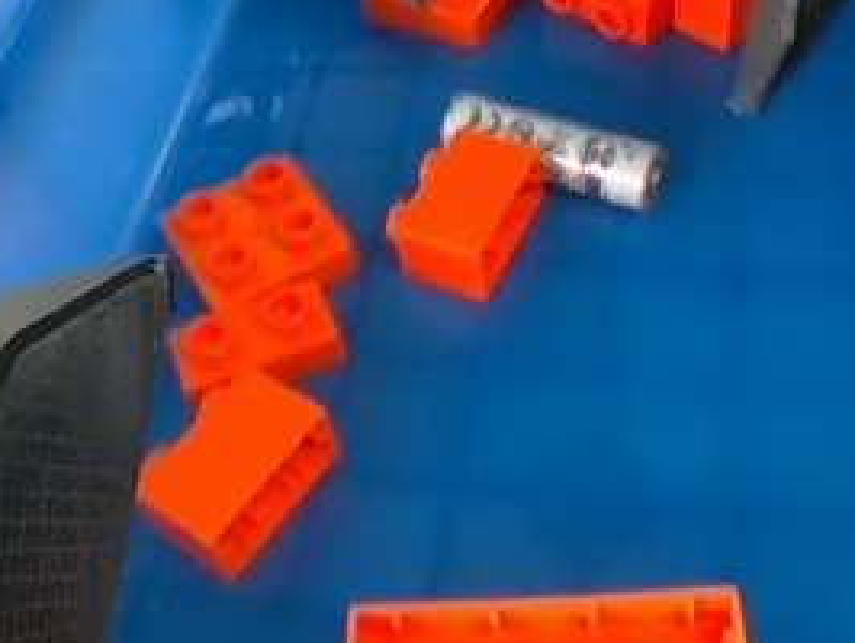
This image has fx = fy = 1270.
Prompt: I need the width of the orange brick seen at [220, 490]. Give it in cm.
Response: 2.2 cm

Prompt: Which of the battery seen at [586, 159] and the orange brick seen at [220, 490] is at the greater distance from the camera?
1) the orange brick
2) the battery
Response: 2) the battery

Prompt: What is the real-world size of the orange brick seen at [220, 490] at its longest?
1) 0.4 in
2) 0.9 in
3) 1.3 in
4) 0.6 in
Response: 3) 1.3 in

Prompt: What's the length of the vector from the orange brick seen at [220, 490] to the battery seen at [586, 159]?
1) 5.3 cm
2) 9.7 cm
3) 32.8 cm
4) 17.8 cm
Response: 2) 9.7 cm

